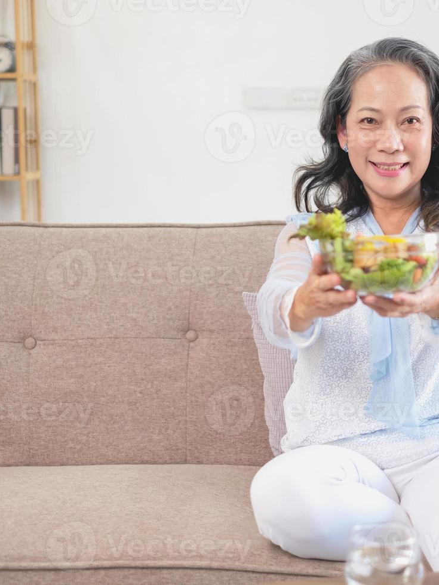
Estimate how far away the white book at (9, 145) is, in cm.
347.7
